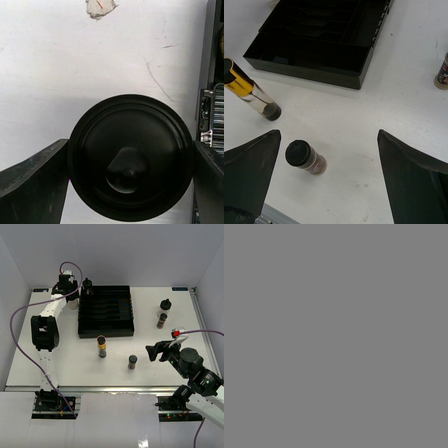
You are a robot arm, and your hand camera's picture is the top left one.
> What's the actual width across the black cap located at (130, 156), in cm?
6
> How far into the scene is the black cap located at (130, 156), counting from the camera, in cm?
12
